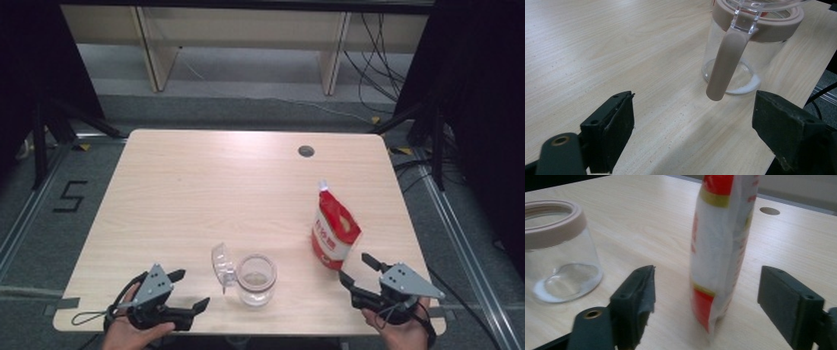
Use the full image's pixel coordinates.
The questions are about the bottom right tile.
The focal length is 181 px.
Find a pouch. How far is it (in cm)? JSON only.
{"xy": [719, 240], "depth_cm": 11.8}
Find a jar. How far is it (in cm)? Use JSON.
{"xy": [554, 248], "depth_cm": 16.5}
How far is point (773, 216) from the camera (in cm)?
40.1
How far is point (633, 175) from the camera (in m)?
0.636
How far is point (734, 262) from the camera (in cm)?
12.7
